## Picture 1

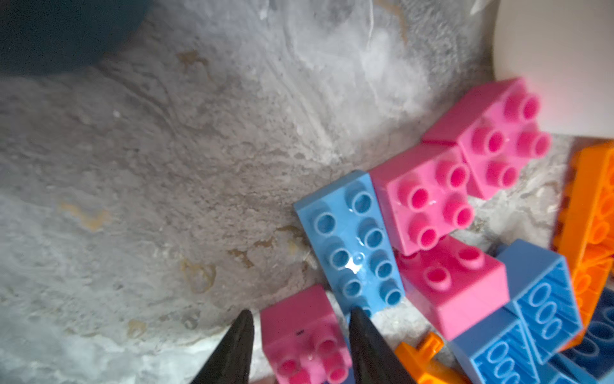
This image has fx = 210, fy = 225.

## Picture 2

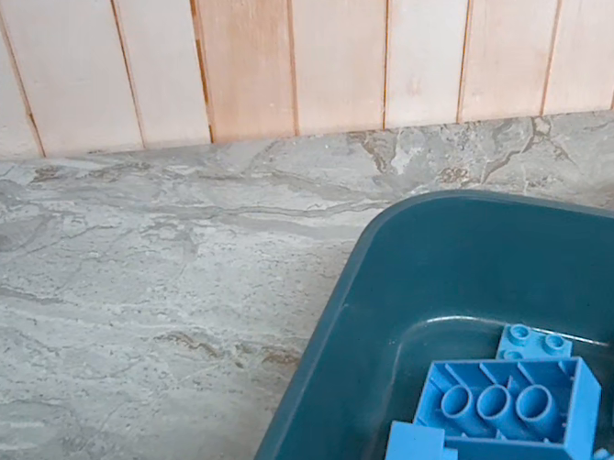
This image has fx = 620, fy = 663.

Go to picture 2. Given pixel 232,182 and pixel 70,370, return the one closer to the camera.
Pixel 70,370
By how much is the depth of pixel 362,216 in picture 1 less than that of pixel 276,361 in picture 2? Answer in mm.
197 mm
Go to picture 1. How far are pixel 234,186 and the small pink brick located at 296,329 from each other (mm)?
58 mm
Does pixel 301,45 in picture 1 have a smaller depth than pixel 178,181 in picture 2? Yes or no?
Yes
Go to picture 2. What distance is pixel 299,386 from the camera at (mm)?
188 mm
